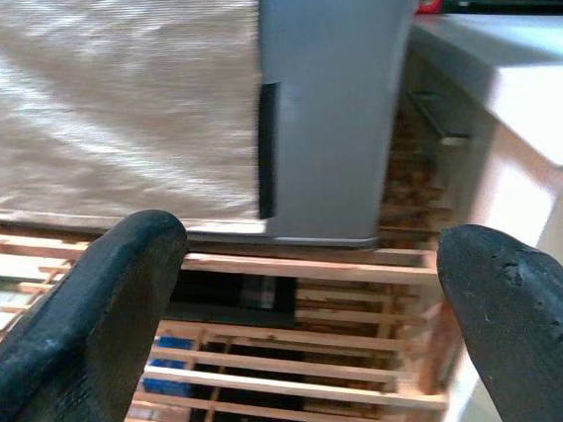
**Is it the case that point column 482, row 364 is closer to the camera than point column 23, row 67? (Y/N)**
Y

**I'm trying to figure out if point column 431, row 344 or point column 133, row 260 is closer to the camera. Which?**
Point column 133, row 260

**Tell me the distance from the viewpoint to point column 58, row 126.**
0.302 m

**I'd like the distance from the camera to point column 8, row 62.**
0.280 m

**What is the distance between the camera and point column 161, row 178?**
0.316 m

**how far is it point column 58, row 126 to point column 23, row 67**
0.045 m

**How far from point column 482, row 364 is point column 431, row 344?**
0.320 m

